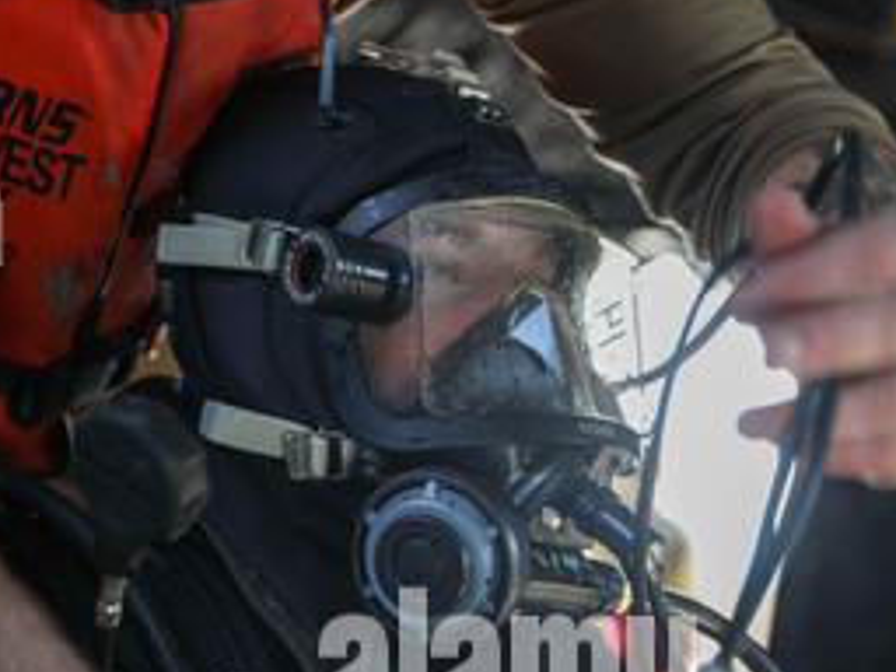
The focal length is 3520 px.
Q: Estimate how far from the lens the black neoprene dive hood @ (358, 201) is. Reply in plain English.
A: From where the picture was taken, the black neoprene dive hood @ (358, 201) is about 1.57 m away.
